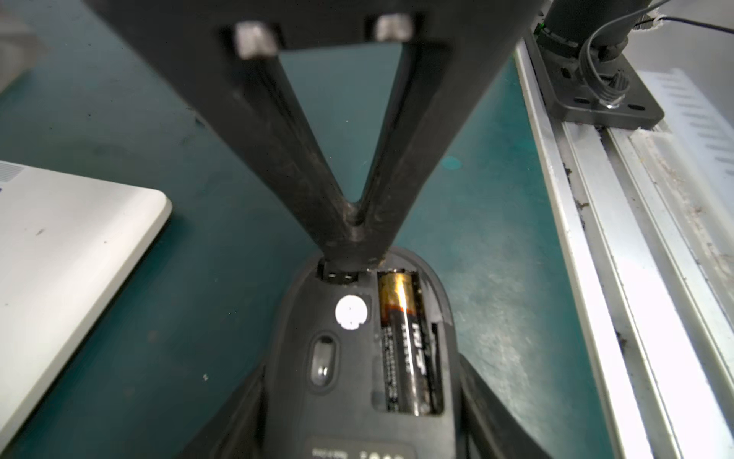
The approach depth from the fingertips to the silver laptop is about 4.7 cm.
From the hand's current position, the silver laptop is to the left.
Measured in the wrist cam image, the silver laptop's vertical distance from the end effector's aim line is 3.1 cm up.
